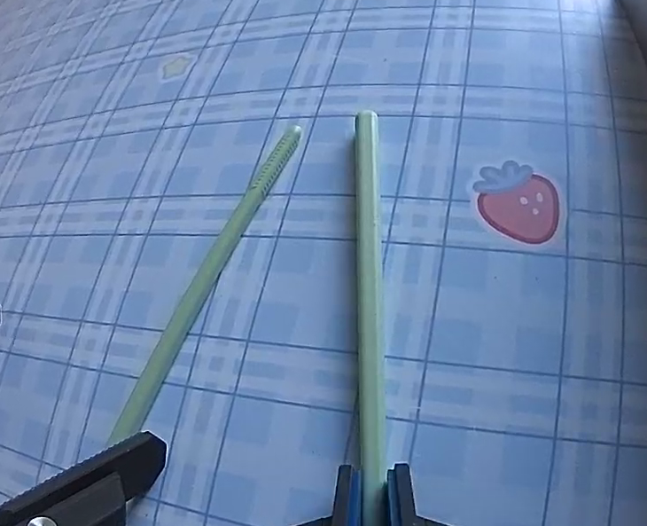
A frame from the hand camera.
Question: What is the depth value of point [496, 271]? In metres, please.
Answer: It's roughly 0.144 metres from the lens.

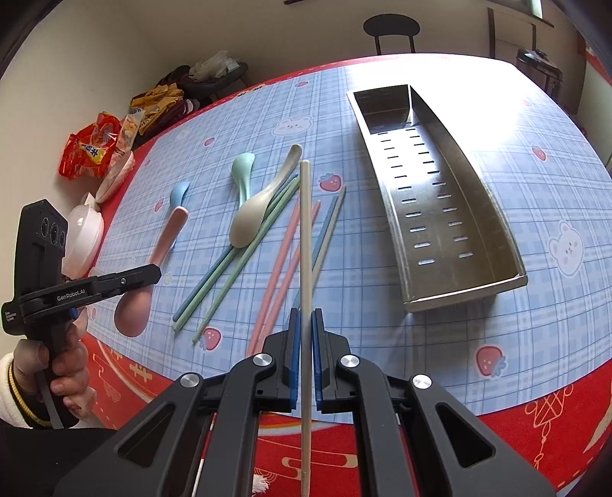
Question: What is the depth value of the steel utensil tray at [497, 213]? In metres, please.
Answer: It's roughly 0.133 metres from the lens.

